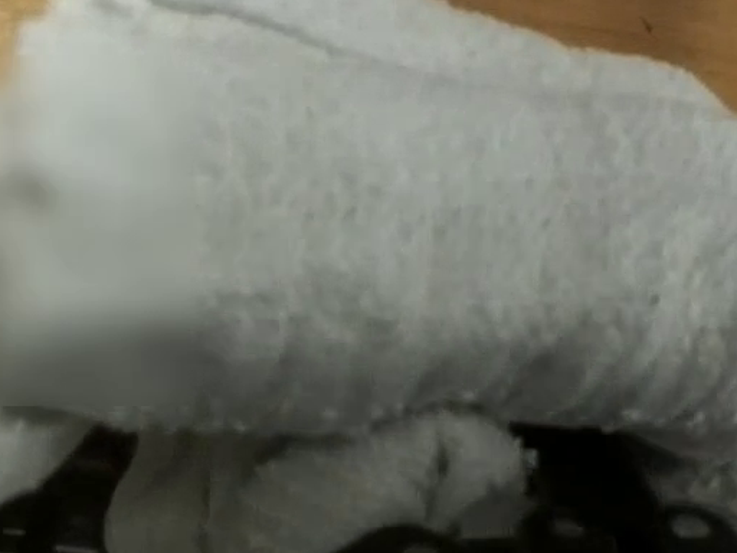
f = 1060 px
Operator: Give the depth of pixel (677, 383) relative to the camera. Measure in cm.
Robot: 12.7 centimeters
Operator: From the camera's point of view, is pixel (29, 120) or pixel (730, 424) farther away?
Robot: pixel (730, 424)
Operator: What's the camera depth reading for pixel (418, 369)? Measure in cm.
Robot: 12.1 centimeters
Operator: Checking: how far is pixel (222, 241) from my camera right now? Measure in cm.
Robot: 11.2 centimeters
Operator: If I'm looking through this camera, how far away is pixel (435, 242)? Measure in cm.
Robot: 11.9 centimeters
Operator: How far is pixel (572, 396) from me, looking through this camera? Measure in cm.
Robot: 13.0 centimeters
